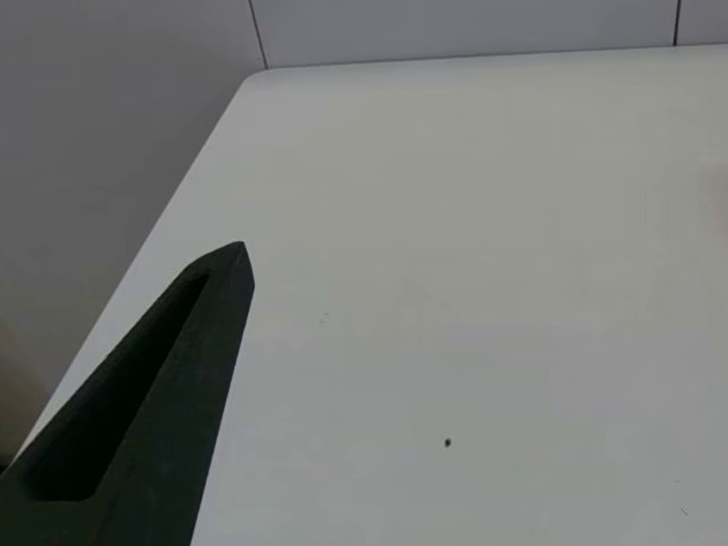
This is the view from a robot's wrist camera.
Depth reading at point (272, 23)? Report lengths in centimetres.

70.2 centimetres

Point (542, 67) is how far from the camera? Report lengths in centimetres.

66.8 centimetres

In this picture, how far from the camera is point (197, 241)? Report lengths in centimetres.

52.4 centimetres

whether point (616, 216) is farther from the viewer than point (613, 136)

no

